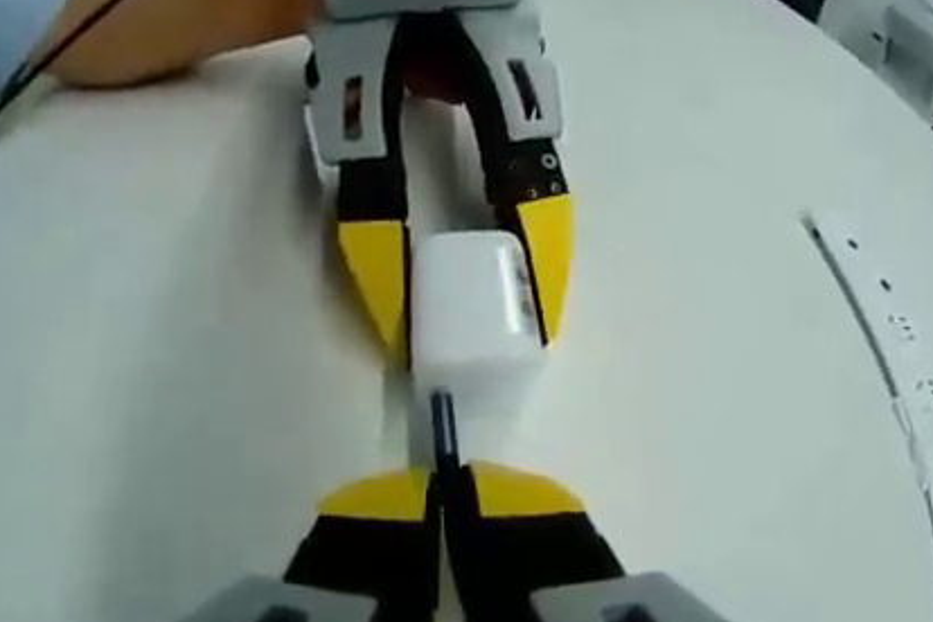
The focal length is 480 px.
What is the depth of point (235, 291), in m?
0.173
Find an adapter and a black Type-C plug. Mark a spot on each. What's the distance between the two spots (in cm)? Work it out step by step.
Adapter: at (472, 309), depth: about 13.6 cm
Black Type-C plug: at (440, 422), depth: about 13.0 cm
Offset in the image plane: about 3.3 cm
Depth offset = 13.6 - 13.0 = 0.6 cm
Distance = sqrt(offset in the image plane^2 + depth offset^2) = sqrt(3.3^2 + 0.6^2) = 3.4 cm
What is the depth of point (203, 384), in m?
0.146
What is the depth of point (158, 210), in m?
0.200
